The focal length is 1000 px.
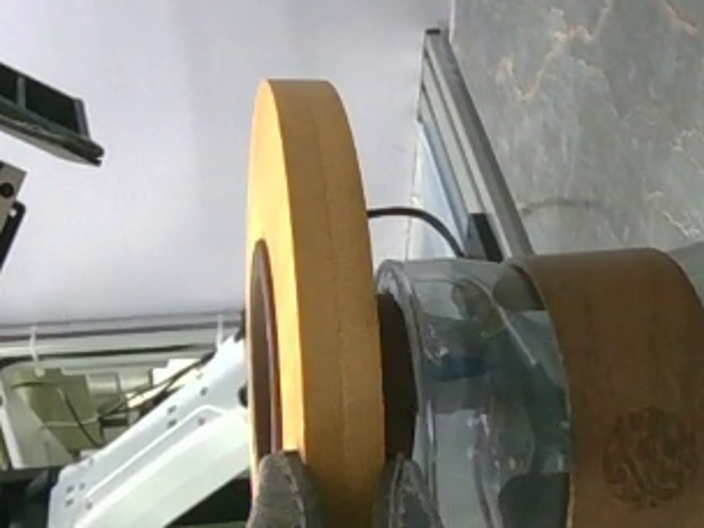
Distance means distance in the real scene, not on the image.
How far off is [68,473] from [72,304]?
1.027 feet

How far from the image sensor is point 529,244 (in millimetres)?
555

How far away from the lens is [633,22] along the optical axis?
0.401 m

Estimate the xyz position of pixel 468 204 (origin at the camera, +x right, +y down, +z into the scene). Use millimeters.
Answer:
(80, -39, 687)

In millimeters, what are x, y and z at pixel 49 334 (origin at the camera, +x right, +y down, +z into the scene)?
(-285, 68, 945)

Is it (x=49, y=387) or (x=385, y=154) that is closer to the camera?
(x=385, y=154)

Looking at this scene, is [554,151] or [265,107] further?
[554,151]

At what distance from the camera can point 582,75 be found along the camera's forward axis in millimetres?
459

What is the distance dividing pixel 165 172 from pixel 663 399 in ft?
2.348

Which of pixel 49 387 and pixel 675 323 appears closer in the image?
pixel 675 323

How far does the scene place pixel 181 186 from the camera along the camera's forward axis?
866mm

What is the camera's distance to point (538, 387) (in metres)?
0.179

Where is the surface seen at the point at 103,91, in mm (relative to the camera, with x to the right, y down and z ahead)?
(-194, -133, 798)

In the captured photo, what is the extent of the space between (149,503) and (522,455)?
18.74 inches

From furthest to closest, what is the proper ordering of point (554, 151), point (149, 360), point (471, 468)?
point (149, 360)
point (554, 151)
point (471, 468)

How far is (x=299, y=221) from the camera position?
0.146 meters

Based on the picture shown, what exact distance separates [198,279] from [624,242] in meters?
0.575

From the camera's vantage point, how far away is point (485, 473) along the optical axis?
0.178m

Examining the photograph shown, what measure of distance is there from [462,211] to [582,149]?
246 millimetres

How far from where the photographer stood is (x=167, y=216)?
885mm

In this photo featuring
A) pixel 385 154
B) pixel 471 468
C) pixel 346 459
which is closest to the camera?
pixel 346 459

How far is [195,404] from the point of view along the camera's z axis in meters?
0.585
